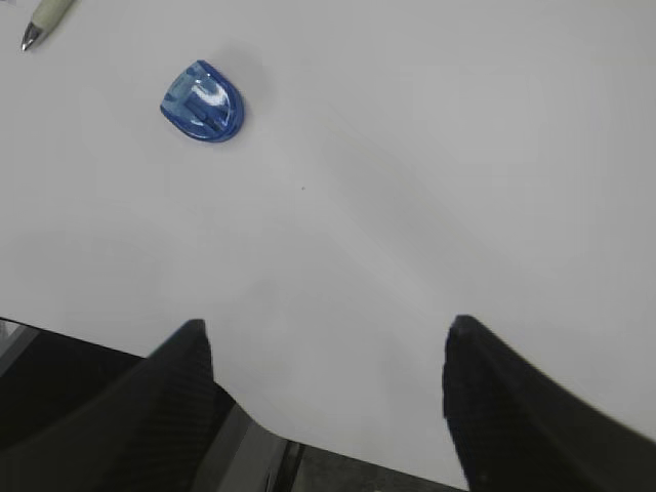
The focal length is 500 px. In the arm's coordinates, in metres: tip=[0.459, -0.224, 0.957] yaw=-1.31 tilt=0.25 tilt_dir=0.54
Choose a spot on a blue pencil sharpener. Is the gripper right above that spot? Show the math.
Blue pencil sharpener: at (203, 105)
Going straight down, the gripper lands at: (340, 216)
Error right in the image ~ -0.073 m
Error up in the image ~ 0.061 m
Image right, in the arm's axes = (cos(yaw), sin(yaw)) = (cos(-1.31), sin(-1.31)) = (0.258, -0.966)
Image up, in the arm's axes = (-sin(yaw), cos(yaw)) = (0.966, 0.258)
Move = error right * image right + error up * image up = -0.073 * (0.258, -0.966) + 0.061 * (0.966, 0.258) = (0.040, 0.086) m
Goal = tip + move = (0.459, -0.224) + (0.040, 0.086) = (0.499, -0.138) m
Distance to move = sqrt(0.040**2 + 0.086**2) = 0.095 m
Lined up (within 0.02 m)? 0.095 >= 0.02, so no
